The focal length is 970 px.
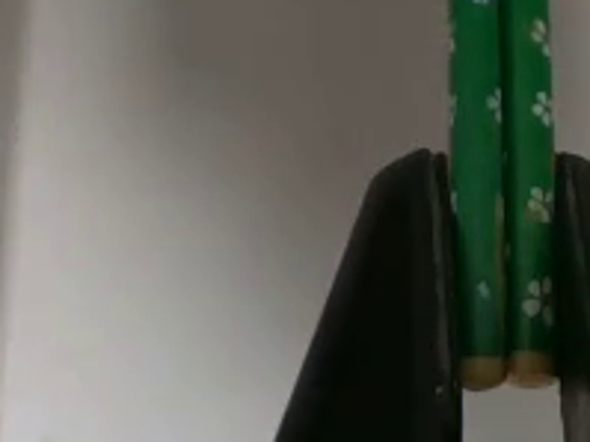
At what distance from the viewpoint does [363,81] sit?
0.22 metres

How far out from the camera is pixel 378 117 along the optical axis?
218 millimetres

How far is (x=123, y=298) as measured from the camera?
22.5 centimetres

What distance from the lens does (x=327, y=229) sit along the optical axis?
0.22 meters

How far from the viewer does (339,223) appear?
8.70 inches

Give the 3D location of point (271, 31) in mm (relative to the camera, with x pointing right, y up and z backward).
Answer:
(-5, 43, -220)

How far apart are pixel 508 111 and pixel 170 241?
117mm

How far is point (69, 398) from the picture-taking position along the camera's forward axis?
0.23 metres

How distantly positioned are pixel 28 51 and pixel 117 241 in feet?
0.15

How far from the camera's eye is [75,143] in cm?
22.2

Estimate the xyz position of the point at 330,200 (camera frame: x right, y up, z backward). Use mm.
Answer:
(9, 5, -221)

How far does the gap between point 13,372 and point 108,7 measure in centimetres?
8.3

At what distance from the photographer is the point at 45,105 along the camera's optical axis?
0.721 feet

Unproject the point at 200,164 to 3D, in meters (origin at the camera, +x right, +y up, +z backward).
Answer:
(-0.021, 0.013, -0.223)

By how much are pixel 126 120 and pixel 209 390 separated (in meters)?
0.06

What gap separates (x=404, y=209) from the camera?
0.12 m
